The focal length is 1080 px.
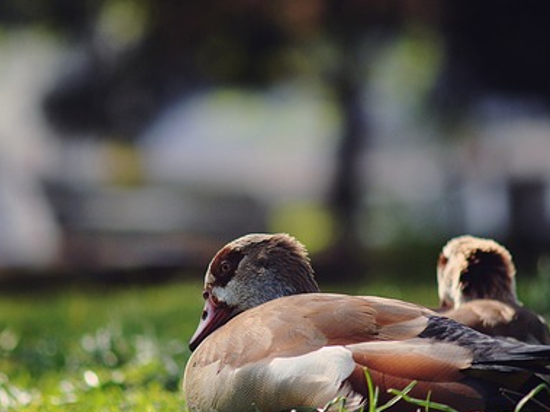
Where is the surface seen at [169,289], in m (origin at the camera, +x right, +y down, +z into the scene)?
(-1.14, 0.90, 11.57)

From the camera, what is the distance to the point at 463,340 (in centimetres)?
354

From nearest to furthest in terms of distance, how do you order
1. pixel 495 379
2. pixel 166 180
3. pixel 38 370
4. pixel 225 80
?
1. pixel 495 379
2. pixel 38 370
3. pixel 225 80
4. pixel 166 180

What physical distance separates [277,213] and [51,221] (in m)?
9.07

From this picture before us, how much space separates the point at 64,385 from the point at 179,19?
27.2ft

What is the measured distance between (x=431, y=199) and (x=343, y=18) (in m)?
15.2

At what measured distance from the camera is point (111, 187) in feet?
98.0

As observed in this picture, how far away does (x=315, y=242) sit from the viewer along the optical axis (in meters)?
25.9

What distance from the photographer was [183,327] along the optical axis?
781cm

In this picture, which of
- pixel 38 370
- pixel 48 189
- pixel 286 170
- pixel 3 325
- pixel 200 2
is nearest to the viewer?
pixel 38 370

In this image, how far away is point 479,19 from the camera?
14.0 metres

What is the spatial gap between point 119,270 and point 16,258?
667 inches

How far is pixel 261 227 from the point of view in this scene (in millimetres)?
32597

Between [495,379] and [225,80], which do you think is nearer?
[495,379]

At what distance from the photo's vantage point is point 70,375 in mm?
6087

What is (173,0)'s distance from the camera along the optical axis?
13.4m

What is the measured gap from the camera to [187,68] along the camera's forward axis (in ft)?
58.0

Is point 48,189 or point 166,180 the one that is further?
point 166,180

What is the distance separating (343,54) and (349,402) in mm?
12504

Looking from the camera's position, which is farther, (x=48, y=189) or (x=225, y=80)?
(x=48, y=189)

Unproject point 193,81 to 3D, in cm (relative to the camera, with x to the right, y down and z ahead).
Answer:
(-137, -209, 1816)

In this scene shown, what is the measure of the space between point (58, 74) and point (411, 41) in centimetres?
611

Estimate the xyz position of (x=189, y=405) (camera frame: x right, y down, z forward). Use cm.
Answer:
(-31, 72, 388)
